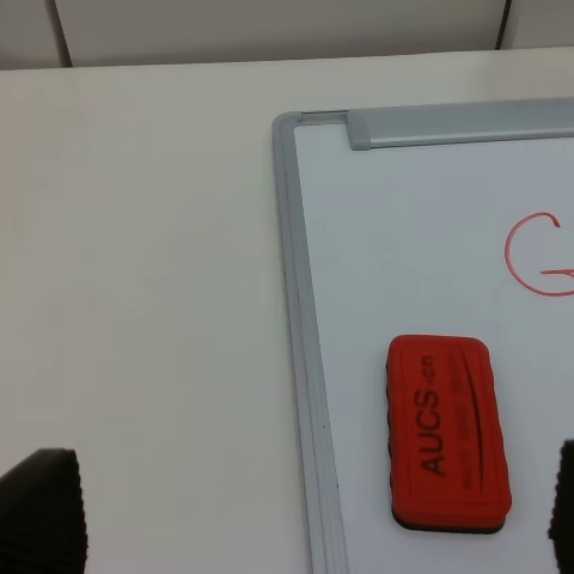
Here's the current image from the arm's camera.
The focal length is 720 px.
Measure the width of the red eraser from the image.
A. 1.4 in
B. 2.3 in
B. 2.3 in
camera to the red eraser distance pls
A. 14.7 in
B. 22.0 in
A. 14.7 in
The red eraser — how long is it?
A. 8.3 in
B. 4.3 in
B. 4.3 in
